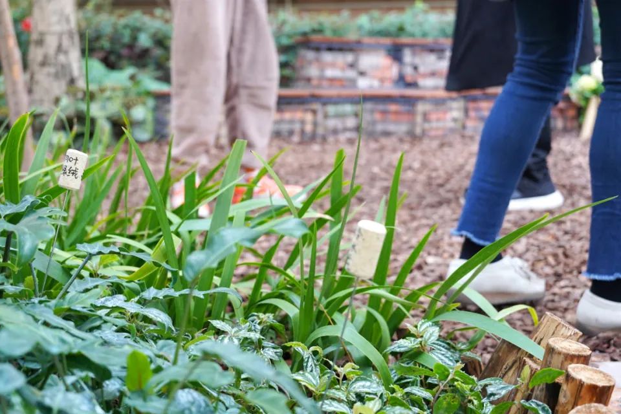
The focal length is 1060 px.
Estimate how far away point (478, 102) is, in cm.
489.1
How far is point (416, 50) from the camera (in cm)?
511.2
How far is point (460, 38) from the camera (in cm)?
265.5
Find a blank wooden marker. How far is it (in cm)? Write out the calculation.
Location: (366, 249)
Edge pixels: (358, 277), (374, 221)
Span in pixels = √((374 − 358)² + (277 − 221)²) = 58 px
Actual span ≈ 6.7 cm
Distance = focal length × actual span ÷ span in pixels = 1060 × 6.7 ÷ 58 = 122.4 cm
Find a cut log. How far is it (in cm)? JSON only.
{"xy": [552, 390], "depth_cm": 136.6}
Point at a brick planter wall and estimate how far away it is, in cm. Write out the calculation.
Location: (383, 113)
Edge pixels: (156, 120), (575, 110)
Span in pixels = √((575 − 156)² + (120 − 110)²) = 419 px
Actual span ≈ 190.4 cm
Distance = focal length × actual span ÷ span in pixels = 1060 × 190.4 ÷ 419 = 481.7 cm
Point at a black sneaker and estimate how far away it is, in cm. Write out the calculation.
Location: (535, 188)
Edge pixels: (532, 209), (541, 157)
Span in pixels = √((541 − 532)² + (209 − 157)²) = 53 px
Actual span ≈ 14.1 cm
Distance = focal length × actual span ÷ span in pixels = 1060 × 14.1 ÷ 53 = 282.0 cm
